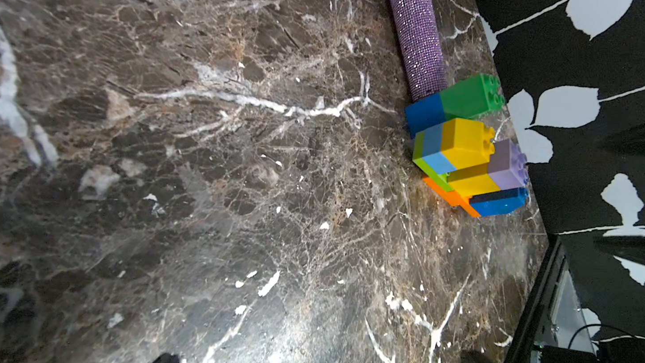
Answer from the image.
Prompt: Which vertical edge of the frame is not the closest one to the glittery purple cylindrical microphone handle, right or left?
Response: left

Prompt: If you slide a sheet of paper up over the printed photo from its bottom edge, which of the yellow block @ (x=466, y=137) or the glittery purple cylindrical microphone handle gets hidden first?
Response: the yellow block

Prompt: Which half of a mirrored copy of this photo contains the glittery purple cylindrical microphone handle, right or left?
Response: left

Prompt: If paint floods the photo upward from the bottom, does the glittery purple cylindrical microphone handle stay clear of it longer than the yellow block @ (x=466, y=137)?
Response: yes

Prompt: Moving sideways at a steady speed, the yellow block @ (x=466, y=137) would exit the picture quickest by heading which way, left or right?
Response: right

